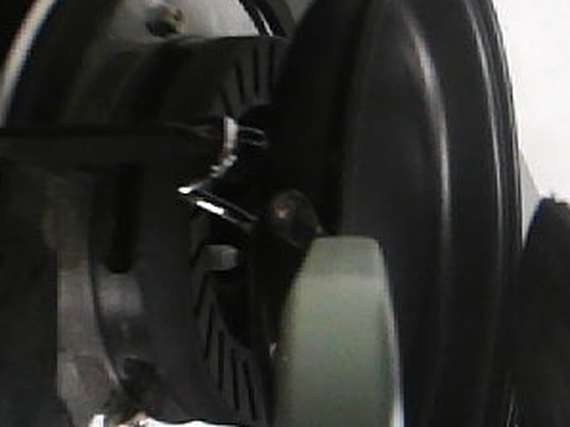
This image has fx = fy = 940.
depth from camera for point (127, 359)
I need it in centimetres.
It's 24.3 centimetres away.

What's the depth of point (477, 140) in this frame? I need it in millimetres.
It's about 324 millimetres away.

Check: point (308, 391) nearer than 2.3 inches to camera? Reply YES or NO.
NO.

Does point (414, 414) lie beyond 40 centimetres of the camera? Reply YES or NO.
NO.

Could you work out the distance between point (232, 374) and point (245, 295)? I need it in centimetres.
I'd say 2.1 centimetres.

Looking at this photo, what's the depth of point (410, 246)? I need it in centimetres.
Roughly 30.6 centimetres from the viewpoint.

